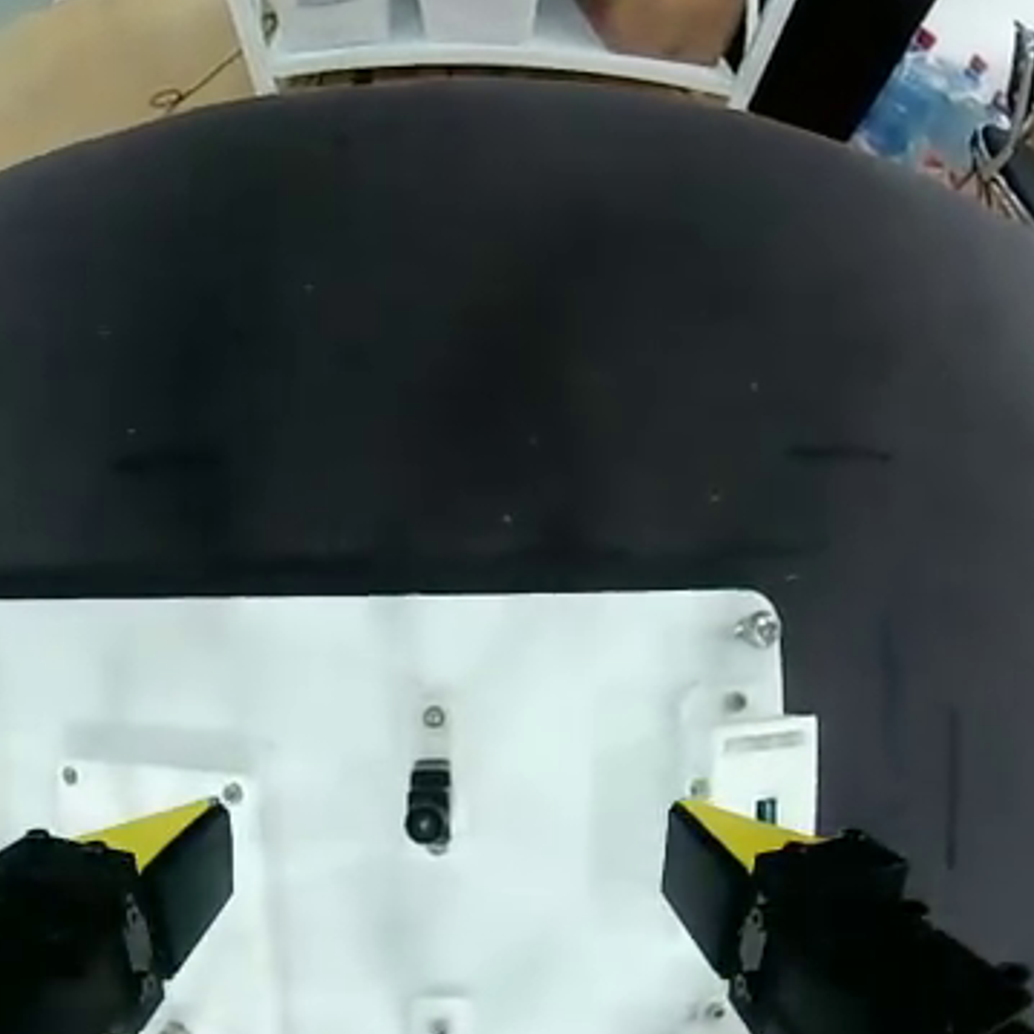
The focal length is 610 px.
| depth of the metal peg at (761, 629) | 15 centimetres |
